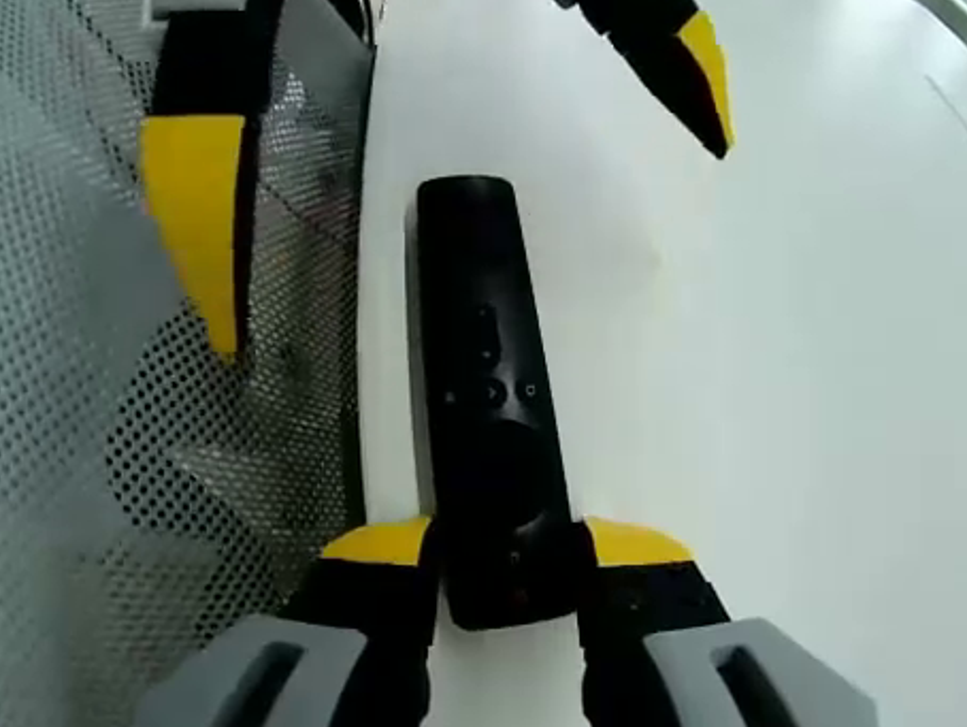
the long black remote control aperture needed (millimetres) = 38
